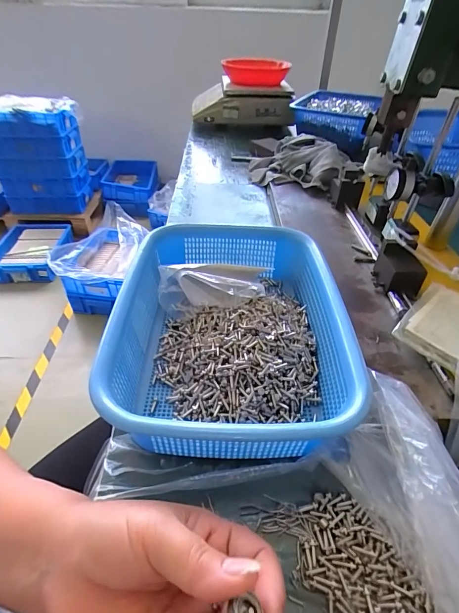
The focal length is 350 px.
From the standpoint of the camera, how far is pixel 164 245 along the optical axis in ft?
1.441

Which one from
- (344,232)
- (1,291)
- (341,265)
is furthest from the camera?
(1,291)

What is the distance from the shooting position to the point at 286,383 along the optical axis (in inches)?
12.52

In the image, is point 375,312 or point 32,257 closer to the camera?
point 375,312

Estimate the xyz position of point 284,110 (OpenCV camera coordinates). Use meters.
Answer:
(0.162, -0.576, 1.023)

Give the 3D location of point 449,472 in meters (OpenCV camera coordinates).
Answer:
(0.135, 0.102, 0.214)

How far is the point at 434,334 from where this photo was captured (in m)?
0.350

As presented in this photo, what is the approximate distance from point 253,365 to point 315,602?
0.551 ft

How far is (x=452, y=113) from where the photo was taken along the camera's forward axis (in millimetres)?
395

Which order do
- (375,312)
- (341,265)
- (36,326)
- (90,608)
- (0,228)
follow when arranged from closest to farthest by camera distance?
(90,608), (375,312), (341,265), (36,326), (0,228)

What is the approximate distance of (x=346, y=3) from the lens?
0.981m

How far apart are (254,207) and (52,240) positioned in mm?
1683

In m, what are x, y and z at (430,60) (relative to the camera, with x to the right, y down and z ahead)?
(0.199, -0.243, 0.344)

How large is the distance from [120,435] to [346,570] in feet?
0.629

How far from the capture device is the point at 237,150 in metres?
0.933

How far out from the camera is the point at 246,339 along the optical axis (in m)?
0.335

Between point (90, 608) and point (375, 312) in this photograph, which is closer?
point (90, 608)

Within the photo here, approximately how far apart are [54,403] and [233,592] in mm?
1268

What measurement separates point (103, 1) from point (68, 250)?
62.56 inches

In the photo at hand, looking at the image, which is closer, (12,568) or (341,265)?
(12,568)

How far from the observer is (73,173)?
2.101m

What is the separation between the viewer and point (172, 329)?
1.281ft

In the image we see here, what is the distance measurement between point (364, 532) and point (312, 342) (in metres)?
0.166
